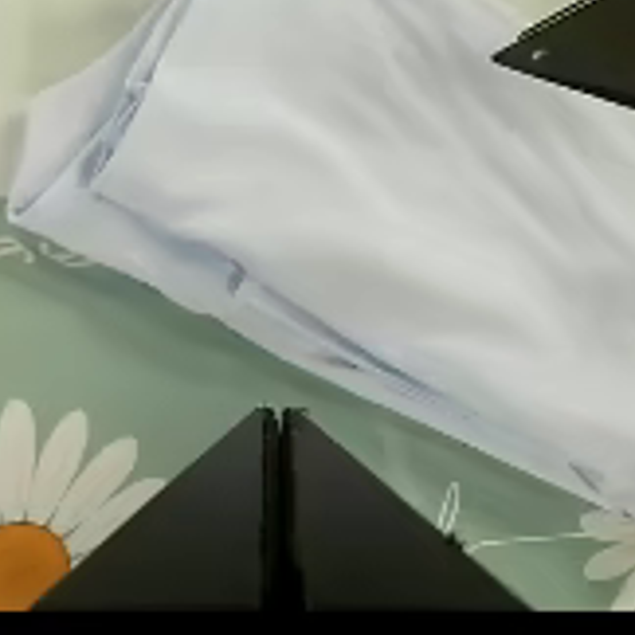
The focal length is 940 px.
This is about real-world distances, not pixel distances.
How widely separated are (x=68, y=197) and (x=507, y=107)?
21.3 cm

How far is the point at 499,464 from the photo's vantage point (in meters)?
0.42

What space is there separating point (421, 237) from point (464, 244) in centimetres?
2.3

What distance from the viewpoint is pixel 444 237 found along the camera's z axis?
0.42 meters

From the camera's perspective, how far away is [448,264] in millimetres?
421

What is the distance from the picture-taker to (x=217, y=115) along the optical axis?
1.231 ft

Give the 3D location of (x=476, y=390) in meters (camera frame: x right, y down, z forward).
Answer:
(0.070, 0.032, 0.421)

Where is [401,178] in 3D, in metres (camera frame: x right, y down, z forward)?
(0.037, -0.061, 0.413)

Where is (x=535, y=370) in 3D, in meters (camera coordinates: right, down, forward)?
(0.100, 0.024, 0.437)

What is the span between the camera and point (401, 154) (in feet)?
1.36

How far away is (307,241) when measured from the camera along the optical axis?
0.39 m

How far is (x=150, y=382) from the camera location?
352 millimetres

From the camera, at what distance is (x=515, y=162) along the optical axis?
0.44 meters

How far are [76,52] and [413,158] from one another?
152 millimetres

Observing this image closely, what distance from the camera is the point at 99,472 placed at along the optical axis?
34.0 cm

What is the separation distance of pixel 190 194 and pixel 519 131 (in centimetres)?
17.0

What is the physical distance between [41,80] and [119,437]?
0.14 meters

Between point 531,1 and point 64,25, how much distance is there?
22.6 centimetres
